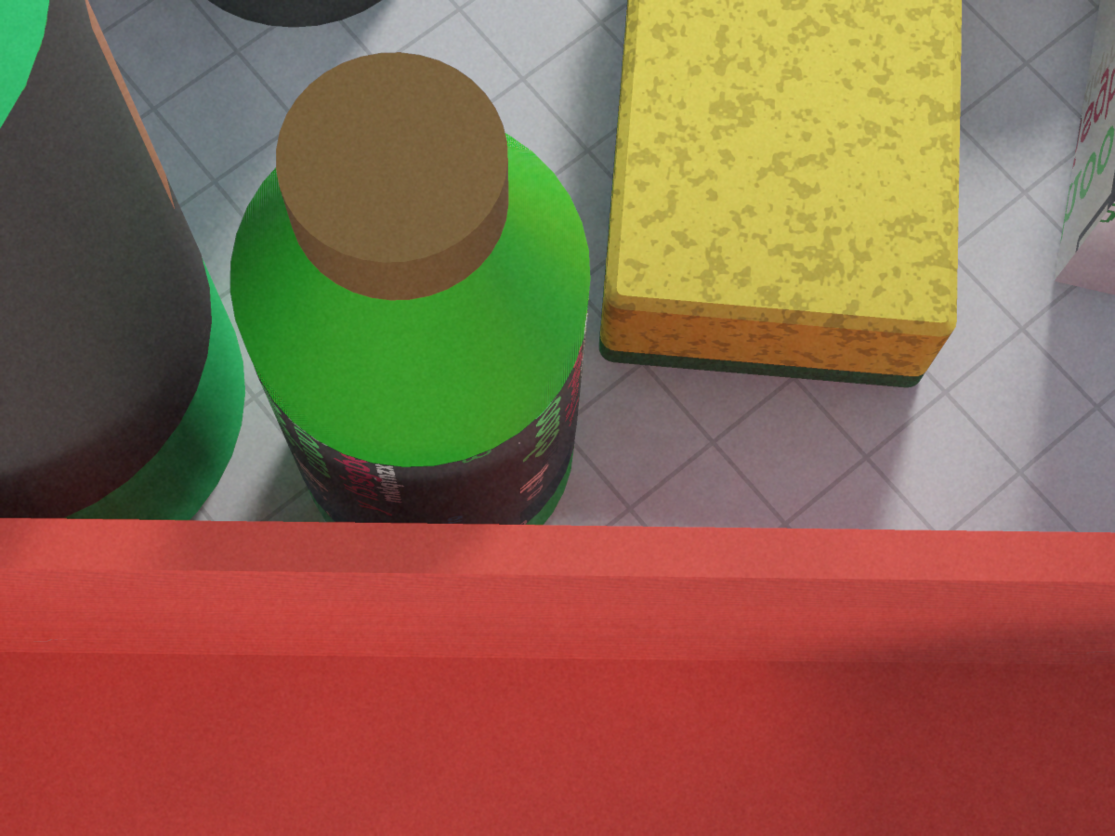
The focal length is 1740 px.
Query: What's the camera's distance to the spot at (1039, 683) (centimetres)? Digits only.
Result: 32.9
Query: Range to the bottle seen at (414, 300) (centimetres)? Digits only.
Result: 23.5
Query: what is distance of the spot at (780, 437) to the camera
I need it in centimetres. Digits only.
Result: 34.6
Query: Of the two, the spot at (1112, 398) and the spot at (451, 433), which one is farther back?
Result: spot at (1112, 398)
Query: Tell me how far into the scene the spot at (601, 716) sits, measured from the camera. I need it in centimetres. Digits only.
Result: 32.6
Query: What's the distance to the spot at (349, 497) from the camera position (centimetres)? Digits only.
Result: 29.3
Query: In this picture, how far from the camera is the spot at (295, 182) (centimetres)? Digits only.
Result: 22.3
